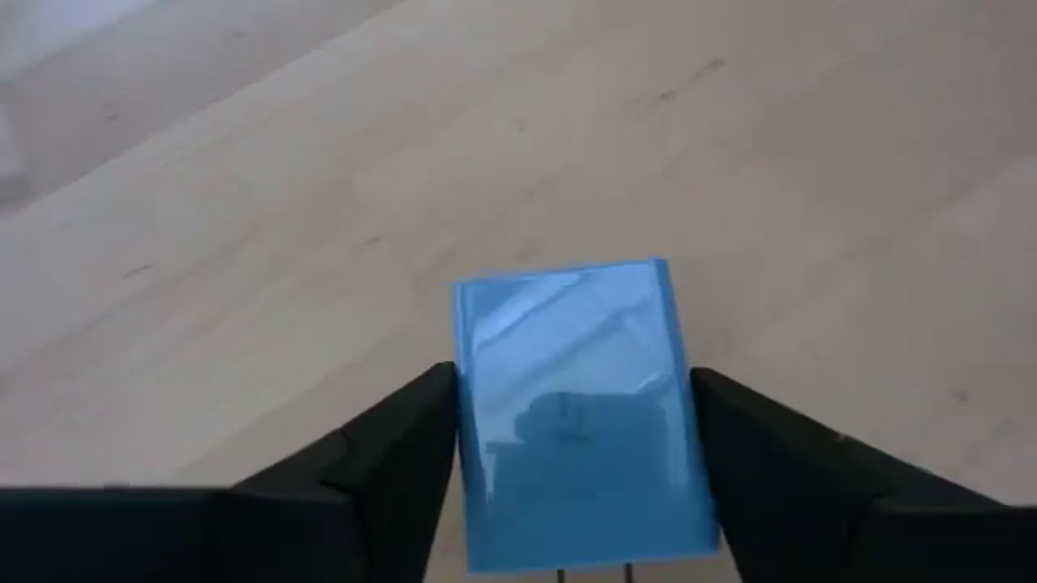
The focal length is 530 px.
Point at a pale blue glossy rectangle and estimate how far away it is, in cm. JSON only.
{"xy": [579, 404], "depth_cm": 9.8}
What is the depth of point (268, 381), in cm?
13.0
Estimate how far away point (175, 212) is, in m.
0.146
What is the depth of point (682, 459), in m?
0.094
